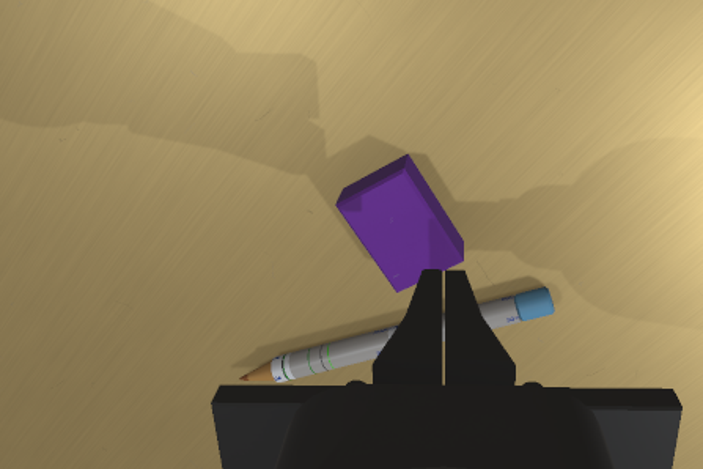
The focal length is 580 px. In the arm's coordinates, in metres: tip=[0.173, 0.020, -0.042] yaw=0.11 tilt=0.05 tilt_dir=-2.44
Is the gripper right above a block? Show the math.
Block: pixel (401, 222)
Going straight down, the gripper lands at: (448, 210)
Error right in the picture ≈ -0.016 m
Error up in the picture ≈ 0.003 m
Picture right, in the arm's axes = (cos(yaw), sin(yaw)) = (cos(0.11), sin(0.11)) = (0.994, 0.110)
Picture up, in the arm's axes = (-sin(yaw), cos(yaw)) = (-0.110, 0.994)
Move = error right · picture right + error up · picture up = -0.016 · (0.994, 0.110) + 0.003 · (-0.110, 0.994) = (-0.016, 0.001) m
Goal = tip + move = (0.173, 0.020) + (-0.016, 0.001) = (0.157, 0.021) m
Distance to move = √((-0.016)² + 0.001²) = 0.016 m
Lined up (within 0.02 m)? 0.016 < 0.02, so yes
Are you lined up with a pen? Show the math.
Pen: pixel (376, 339)
Going straight down, the gripper lands at: (448, 210)
Error right in the picture ≈ -0.028 m
Error up in the picture ≈ -0.053 m
Picture right, in the arm's axes = (cos(yaw), sin(yaw)) = (cos(0.11), sin(0.11)) = (0.994, 0.110)
Picture up, in the arm's axes = (-sin(yaw), cos(yaw)) = (-0.110, 0.994)
Move = error right · picture right + error up · picture up = -0.028 · (0.994, 0.110) + (-0.053) · (-0.110, 0.994) = (-0.022, -0.056) m
Goal = tip + move = (0.173, 0.020) + (-0.022, -0.056) = (0.151, -0.036) m
Distance to move = √((-0.022)² + (-0.056)²) = 0.060 m
Lined up (within 0.02 m)? 0.060 ≥ 0.02, so no
